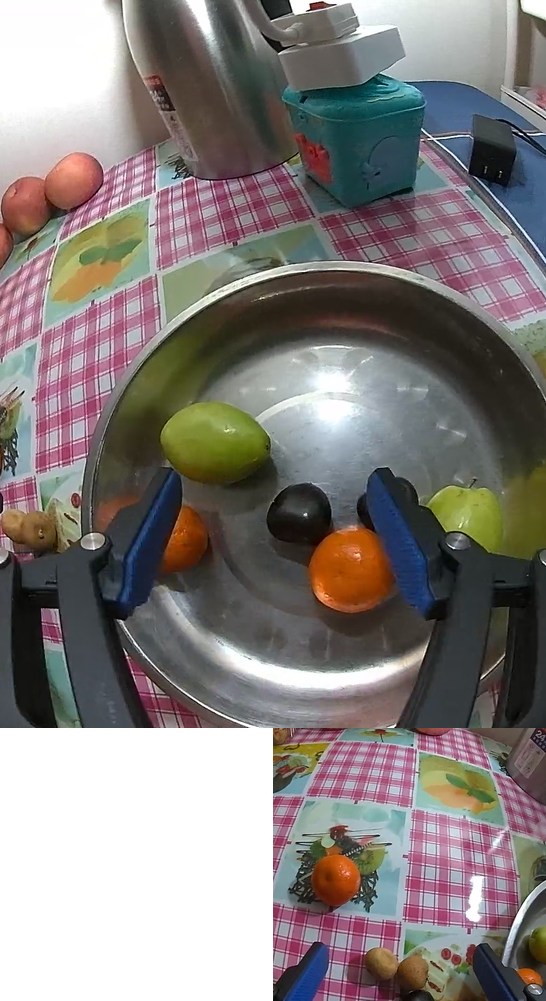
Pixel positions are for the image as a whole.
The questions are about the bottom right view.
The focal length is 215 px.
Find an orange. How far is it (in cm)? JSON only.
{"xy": [336, 878], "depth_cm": 15.2}
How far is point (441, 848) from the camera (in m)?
0.210
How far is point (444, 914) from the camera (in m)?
0.186
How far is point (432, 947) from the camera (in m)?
0.175
